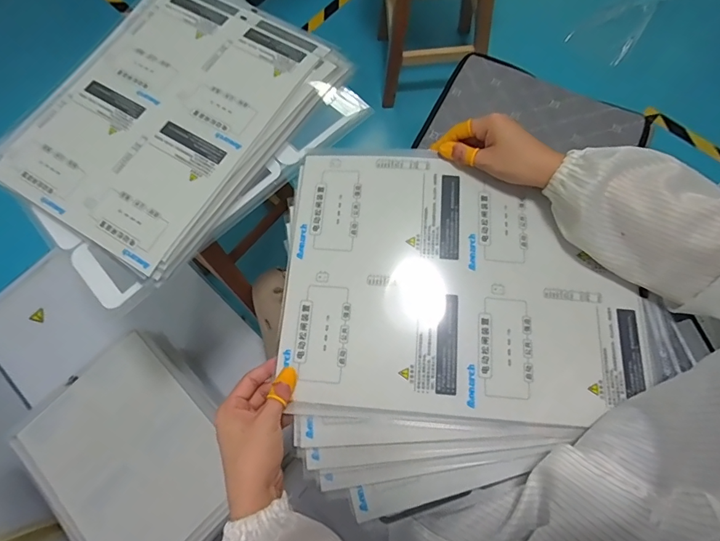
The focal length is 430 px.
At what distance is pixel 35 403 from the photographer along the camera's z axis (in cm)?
112.1

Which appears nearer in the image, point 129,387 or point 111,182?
point 111,182

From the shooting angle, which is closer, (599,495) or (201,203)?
(599,495)

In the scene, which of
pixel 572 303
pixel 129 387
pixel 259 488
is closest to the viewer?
pixel 259 488

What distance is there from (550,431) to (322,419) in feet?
0.71

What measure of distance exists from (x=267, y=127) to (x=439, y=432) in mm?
419

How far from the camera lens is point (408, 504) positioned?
412 millimetres

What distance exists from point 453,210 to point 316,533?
1.097ft

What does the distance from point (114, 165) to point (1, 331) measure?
91.6 cm

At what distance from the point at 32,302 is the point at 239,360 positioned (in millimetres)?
602

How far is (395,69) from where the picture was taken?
119.3 cm

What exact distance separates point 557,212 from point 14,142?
68.3cm

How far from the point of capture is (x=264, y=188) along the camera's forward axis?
0.55 metres

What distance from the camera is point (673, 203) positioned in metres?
0.39

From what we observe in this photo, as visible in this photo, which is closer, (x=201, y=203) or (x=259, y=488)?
(x=259, y=488)

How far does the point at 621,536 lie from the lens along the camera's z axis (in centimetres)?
31.6

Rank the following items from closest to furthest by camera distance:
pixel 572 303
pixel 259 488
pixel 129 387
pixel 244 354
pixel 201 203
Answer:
pixel 259 488, pixel 572 303, pixel 201 203, pixel 129 387, pixel 244 354

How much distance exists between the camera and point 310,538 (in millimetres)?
358

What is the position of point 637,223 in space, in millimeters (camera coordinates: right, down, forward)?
(267, -46, 408)

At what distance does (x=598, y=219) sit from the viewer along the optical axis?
1.399 feet

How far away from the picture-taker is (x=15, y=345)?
45.26 inches

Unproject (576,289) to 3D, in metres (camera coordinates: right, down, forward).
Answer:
(0.228, 0.019, 0.450)

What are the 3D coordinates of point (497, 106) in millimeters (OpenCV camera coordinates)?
(240, -286, 735)
